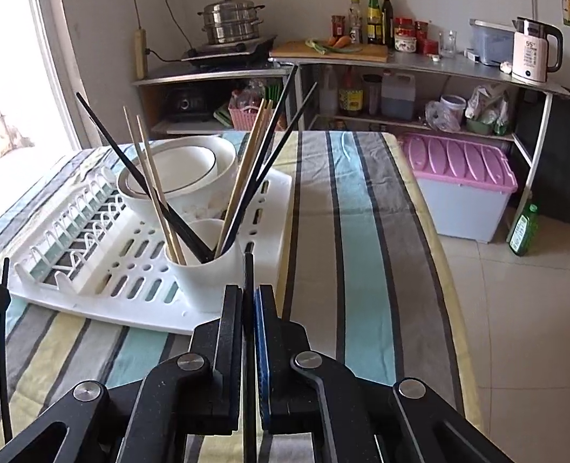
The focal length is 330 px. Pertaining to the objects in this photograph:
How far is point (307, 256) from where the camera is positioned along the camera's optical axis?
0.364 metres

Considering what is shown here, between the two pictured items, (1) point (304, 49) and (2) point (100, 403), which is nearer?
(2) point (100, 403)

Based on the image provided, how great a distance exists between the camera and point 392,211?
411 mm

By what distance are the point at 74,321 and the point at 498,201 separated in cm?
137.3

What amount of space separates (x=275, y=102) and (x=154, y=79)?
1.767 feet

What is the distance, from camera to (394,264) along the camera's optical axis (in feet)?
1.130

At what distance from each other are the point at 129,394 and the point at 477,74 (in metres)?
1.276

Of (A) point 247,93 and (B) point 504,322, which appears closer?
(B) point 504,322

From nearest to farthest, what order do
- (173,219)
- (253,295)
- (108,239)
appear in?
(253,295) < (173,219) < (108,239)

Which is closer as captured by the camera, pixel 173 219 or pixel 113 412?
pixel 113 412

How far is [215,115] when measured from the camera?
1.333 meters

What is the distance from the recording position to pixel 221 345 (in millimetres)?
88

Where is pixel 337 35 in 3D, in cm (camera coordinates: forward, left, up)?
(132.4, -26.6, 88.6)

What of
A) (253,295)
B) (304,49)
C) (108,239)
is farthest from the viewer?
(304,49)

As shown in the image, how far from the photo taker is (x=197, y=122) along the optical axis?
142.3cm

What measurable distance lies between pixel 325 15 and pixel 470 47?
2.301 ft

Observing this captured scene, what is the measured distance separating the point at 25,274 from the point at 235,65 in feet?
3.683

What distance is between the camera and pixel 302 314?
1.002 feet

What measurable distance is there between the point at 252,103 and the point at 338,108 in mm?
438

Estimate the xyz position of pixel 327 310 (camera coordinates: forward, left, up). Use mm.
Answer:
(308, -41, -74)

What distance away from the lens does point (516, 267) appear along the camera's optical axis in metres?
1.167

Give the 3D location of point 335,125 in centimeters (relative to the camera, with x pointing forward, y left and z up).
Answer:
(154.5, -25.3, 50.8)

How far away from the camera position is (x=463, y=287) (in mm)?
1140
